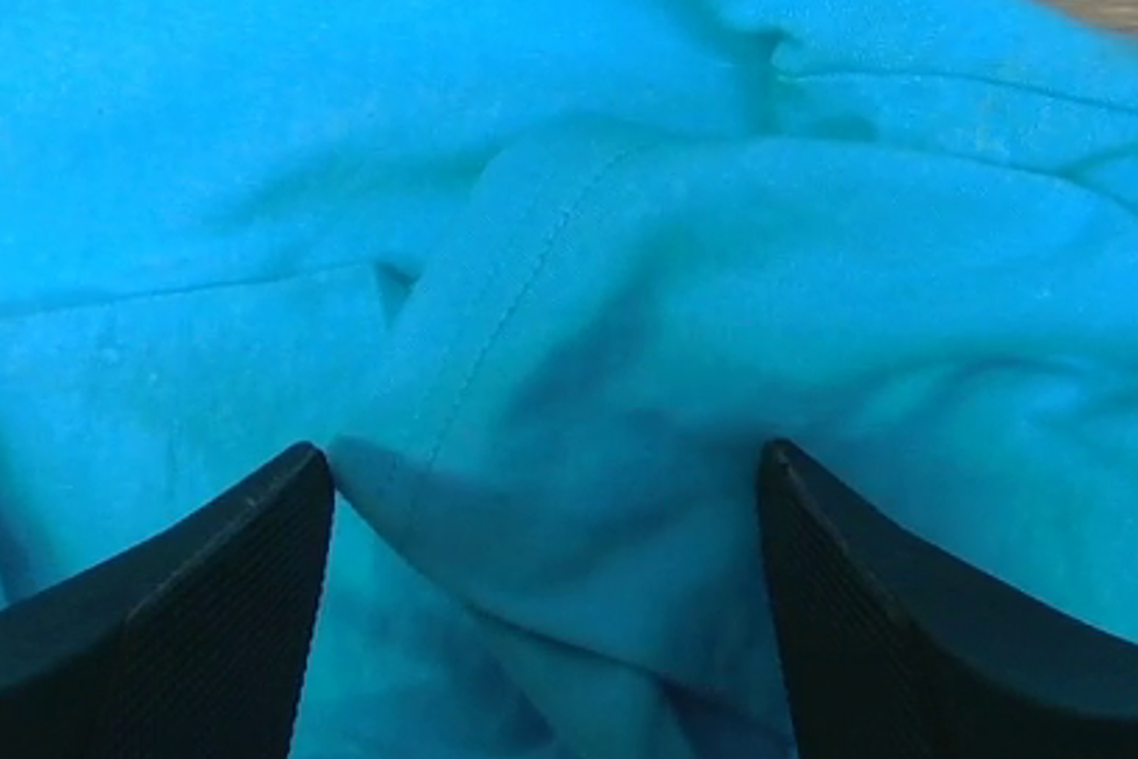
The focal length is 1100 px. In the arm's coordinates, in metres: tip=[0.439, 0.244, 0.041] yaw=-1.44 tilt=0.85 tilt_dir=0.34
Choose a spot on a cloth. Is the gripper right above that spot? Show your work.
Cloth: at (442, 129)
Going straight down, the gripper lands at: (537, 468)
Error right in the image ≈ -0.018 m
Error up in the image ≈ 0.049 m
Image right, in the arm's axes = (cos(yaw), sin(yaw)) = (cos(-1.44), sin(-1.44)) = (0.130, -0.991)
Image up, in the arm's axes = (-sin(yaw), cos(yaw)) = (0.991, 0.130)
Move = error right × image right + error up × image up = -0.018 × (0.130, -0.991) + 0.049 × (0.991, 0.130) = (0.046, 0.024) m
Target = tip + move = (0.439, 0.244) + (0.046, 0.024) = (0.485, 0.268) m
Length of the move = √(0.046² + 0.024²) = 0.052 m
Lined up (within 0.02 m)? 0.052 ≥ 0.02, so no
